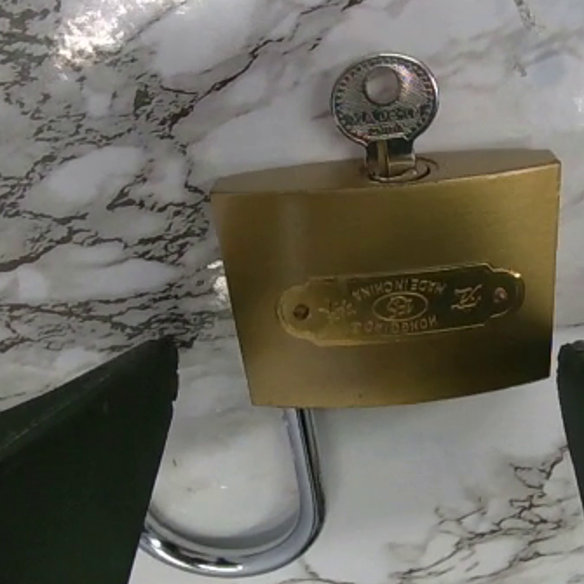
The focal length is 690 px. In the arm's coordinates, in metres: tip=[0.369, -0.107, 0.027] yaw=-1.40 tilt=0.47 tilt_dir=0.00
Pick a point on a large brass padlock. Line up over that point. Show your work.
Large brass padlock: pixel (386, 285)
Going straight down, the gripper lands at: (364, 359)
Gap right in the image ≈ 0.004 m
Gap up in the image ≈ 0.023 m
Image right, in the arm's axes = (cos(yaw), sin(yaw)) = (cos(-1.40), sin(-1.40)) = (0.170, -0.985)
Image up, in the arm's axes = (-sin(yaw), cos(yaw)) = (0.985, 0.170)
Move = gap right × image right + gap up × image up = 0.004 × (0.170, -0.985) + 0.023 × (0.985, 0.170) = (0.023, 0.000) m
Target = tip + move = (0.369, -0.107) + (0.023, 0.000) = (0.392, -0.107) m
Length of the move = √(0.023² + 0.000²) = 0.023 m
Lined up before the move (within 0.02 m)? 0.023 ≥ 0.02, so no
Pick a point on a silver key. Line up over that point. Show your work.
Silver key: pixel (384, 108)
Going straight down, the gripper lands at: (364, 359)
Gap right in the image ≈ 0.004 m
Gap up in the image ≈ 0.055 m
Image right, in the arm's axes = (cos(yaw), sin(yaw)) = (cos(-1.40), sin(-1.40)) = (0.170, -0.985)
Image up, in the arm's axes = (-sin(yaw), cos(yaw)) = (0.985, 0.170)
Move = gap right × image right + gap up × image up = 0.004 × (0.170, -0.985) + 0.055 × (0.985, 0.170) = (0.055, 0.005) m
Target = tip + move = (0.369, -0.107) + (0.055, 0.005) = (0.424, -0.102) m
Length of the move = √(0.055² + 0.005²) = 0.055 m
Lined up before the move (within 0.02 m)? 0.055 ≥ 0.02, so no
